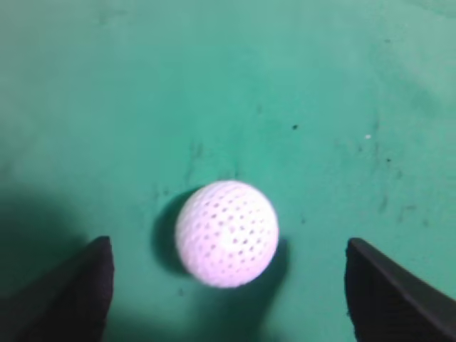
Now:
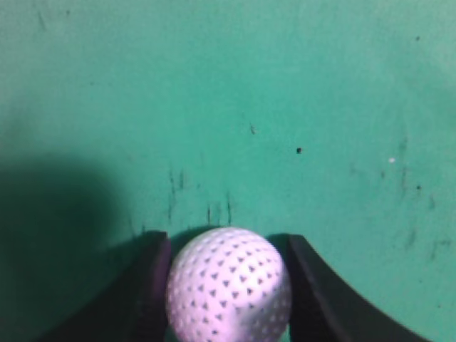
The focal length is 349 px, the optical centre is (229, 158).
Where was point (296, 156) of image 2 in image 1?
[291, 132]
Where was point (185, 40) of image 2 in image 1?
[208, 36]
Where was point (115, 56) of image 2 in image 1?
[152, 47]
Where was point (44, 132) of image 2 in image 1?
[91, 107]
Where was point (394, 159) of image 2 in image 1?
[369, 136]
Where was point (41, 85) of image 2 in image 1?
[92, 69]
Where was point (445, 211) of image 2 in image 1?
[410, 180]
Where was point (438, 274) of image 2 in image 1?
[405, 234]
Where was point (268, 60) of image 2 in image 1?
[271, 54]
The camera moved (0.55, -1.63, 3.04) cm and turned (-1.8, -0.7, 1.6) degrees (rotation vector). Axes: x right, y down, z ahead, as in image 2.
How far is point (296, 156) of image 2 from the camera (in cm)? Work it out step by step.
Same point in image 1: (291, 132)
Lens distortion: small
With the camera's turn undone = (291, 132) rotated by (1.8, 0.7, -1.6) degrees = (295, 119)
Shift in y = 119 - 156 = -37 px
Pixels from centre = 119 - 158 = -39 px
Depth = (focal length * move down - pixels from centre * move ahead) / shift = (349 * (-1.63) - (-39) * 3.04) / (-37) = (-568.87 - (-118.56)) / (-37) = -450.31 / (-37) = 12.2 cm
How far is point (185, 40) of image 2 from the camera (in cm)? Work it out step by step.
Same point in image 1: (208, 36)
Lens distortion: small
With the camera's turn undone = (208, 36) rotated by (1.8, 0.7, -1.6) degrees = (208, 24)
Shift in x = 208 - 185 = 23 px
Pixels from centre = 208 - 229 = -21 px
Depth = (focal length * move right - pixels from centre * move ahead) / shift = (349 * 0.55 - (-21) * 3.04) / 23 = (191.95 - (-63.84)) / 23 = 255.79 / 23 = 11.1 cm
